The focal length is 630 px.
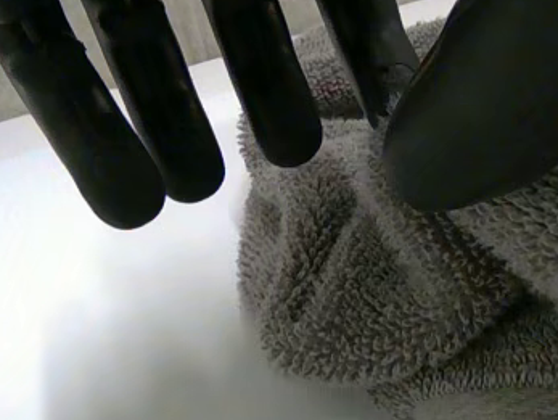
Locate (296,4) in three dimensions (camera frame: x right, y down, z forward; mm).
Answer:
(20, -223, 684)

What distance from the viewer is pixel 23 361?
22.2 cm

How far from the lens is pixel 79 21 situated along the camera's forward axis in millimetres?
614

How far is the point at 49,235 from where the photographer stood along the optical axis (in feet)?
1.05

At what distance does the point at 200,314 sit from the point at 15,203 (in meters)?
0.21

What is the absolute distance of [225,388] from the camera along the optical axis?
0.602 ft

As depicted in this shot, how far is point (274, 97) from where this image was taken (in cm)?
14.6

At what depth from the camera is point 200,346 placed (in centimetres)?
20.4

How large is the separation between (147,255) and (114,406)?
0.307 ft

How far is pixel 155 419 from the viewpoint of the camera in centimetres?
17.9

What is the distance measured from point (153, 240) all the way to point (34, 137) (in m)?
0.29

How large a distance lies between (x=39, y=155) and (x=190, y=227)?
0.756 ft

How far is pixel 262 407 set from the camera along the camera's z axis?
0.566 ft

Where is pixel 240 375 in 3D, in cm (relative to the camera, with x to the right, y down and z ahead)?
(-1.1, 4.9, 18.7)

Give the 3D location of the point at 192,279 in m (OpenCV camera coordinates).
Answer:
(-0.033, 0.027, 0.245)

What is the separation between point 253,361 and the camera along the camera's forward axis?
0.19 meters
